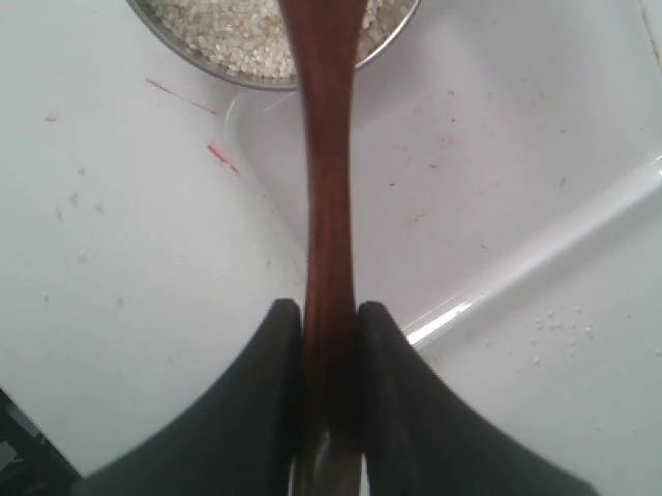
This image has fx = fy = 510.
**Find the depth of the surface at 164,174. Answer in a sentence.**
The distance from the camera to the surface at 164,174 is 28.5 centimeters.

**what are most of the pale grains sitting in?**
Most of the pale grains are in a silver metal bowl.

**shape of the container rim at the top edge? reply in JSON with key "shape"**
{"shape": "round"}

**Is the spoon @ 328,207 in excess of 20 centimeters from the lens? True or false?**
false

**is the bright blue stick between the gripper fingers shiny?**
The stick between the fingers is reddish-brown, not bright blue, and it looks slightly glossy.

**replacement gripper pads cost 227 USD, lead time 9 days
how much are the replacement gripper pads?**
The replacement gripper pads cost 227 USD.

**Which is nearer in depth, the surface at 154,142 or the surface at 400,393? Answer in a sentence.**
Of the surface at 154,142 and the surface at 400,393, the camera is closer to the surface at 400,393.

